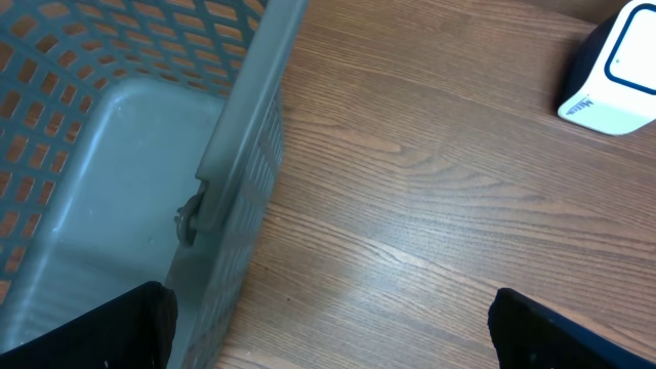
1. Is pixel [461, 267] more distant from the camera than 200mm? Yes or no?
Yes
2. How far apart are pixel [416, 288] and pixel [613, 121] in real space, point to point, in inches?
Approx. 12.0in
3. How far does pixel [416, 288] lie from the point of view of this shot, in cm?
Approx. 38.6cm
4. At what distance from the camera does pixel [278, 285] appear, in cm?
Approx. 38.7cm
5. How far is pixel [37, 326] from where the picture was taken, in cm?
Approx. 35.8cm
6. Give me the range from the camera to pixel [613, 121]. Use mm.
Approx. 387mm
